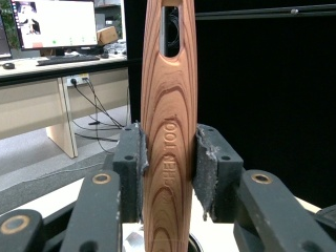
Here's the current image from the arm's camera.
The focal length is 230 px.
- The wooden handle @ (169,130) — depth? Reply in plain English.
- From the lens, the wooden handle @ (169,130) is about 95 millimetres away.
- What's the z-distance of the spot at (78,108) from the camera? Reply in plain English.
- The z-distance from the camera to the spot at (78,108) is 1599 millimetres.
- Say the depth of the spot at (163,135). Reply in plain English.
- In this image, the depth of the spot at (163,135) is roughly 96 millimetres.
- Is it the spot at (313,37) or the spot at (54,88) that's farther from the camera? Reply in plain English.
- Out of the spot at (313,37) and the spot at (54,88), the one further from the camera is the spot at (54,88).
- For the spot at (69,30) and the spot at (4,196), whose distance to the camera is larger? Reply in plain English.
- Between the spot at (4,196) and the spot at (69,30), the one that lies farther from the camera is the spot at (69,30).
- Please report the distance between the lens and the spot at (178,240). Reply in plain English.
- The spot at (178,240) sits 114 millimetres from the camera.
